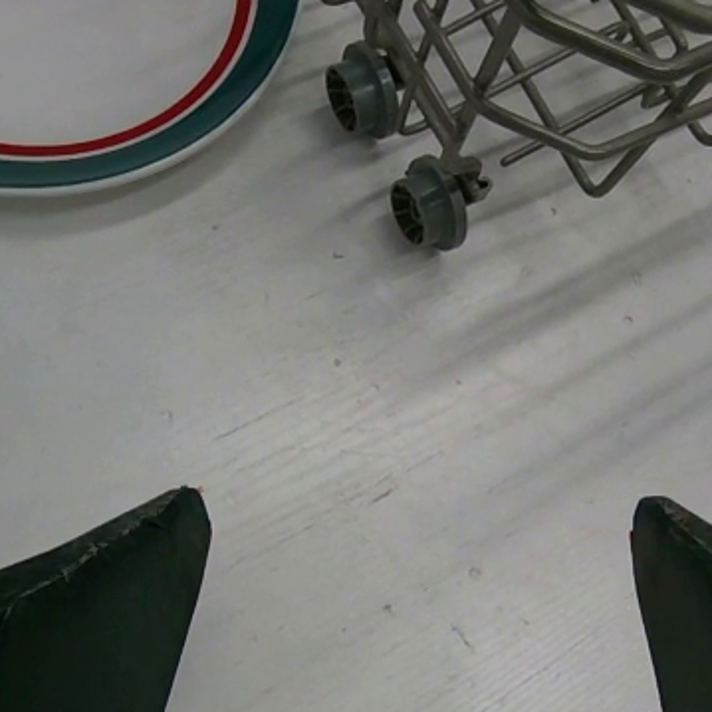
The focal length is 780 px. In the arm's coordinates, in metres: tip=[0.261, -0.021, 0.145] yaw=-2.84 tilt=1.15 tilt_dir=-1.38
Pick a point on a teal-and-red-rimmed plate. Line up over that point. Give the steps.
Teal-and-red-rimmed plate: pixel (18, 68)
Spot straight below the gripper: (342, 562)
Gap right in the image ~ -0.128 m
Gap up in the image ~ 0.177 m
Image right, in the arm's axes = (cos(yaw), sin(yaw)) = (cos(-2.84), sin(-2.84)) = (-0.955, -0.297)
Image up, in the arm's axes = (-sin(yaw), cos(yaw)) = (0.297, -0.955)
Move = gap right * image right + gap up * image up = -0.128 * (-0.955, -0.297) + 0.177 * (0.297, -0.955) = (0.175, -0.131) m
Target = tip + move = (0.261, -0.021) + (0.175, -0.131) = (0.436, -0.152) m
Length of the move = sqrt(0.175**2 + (-0.131)**2) = 0.219 m
Lined up already (within 0.02 m)? 0.219 >= 0.02, so no
